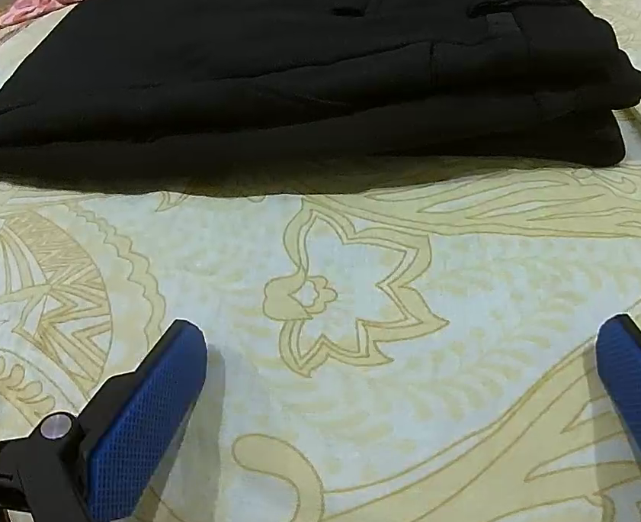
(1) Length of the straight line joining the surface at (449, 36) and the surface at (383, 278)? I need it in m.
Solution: 0.095 metres
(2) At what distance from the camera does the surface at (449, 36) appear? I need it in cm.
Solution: 15.5 centimetres
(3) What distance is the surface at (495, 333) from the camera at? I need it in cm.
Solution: 11.3 centimetres
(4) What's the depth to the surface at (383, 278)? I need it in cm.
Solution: 13.0 centimetres
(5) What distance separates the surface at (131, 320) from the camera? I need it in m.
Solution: 0.130 metres
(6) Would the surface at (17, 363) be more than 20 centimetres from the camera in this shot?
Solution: No
